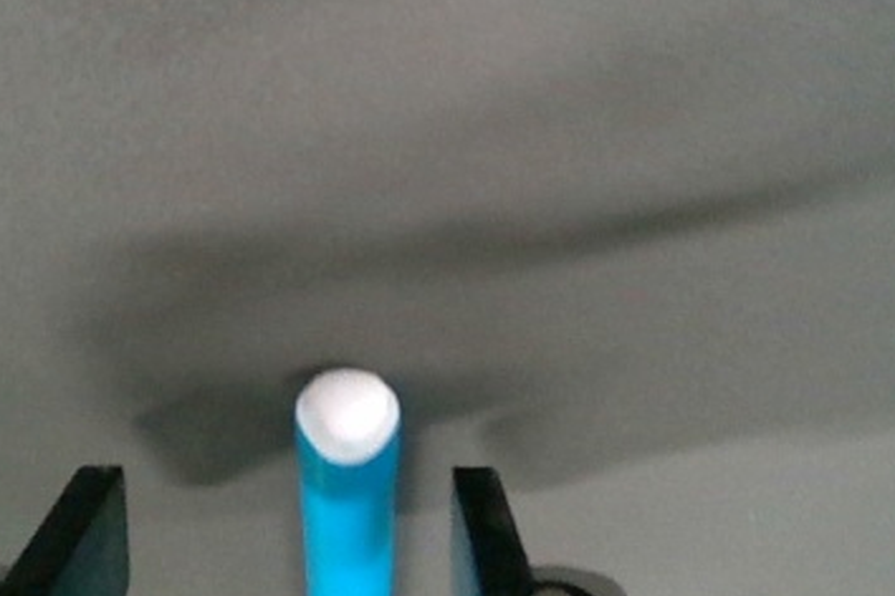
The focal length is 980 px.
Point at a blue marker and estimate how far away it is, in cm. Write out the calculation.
Location: (345, 559)
Edge pixels: (307, 574), (393, 574)
Size in the image = 393 - 307 = 86 px
Real size ≈ 1.4 cm
Distance from the camera = focal length × real size / size in the image = 980 × 1.4 / 86 = 16.0 cm
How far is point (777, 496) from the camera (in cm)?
16.2
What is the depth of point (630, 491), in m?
0.16
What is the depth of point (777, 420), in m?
0.15
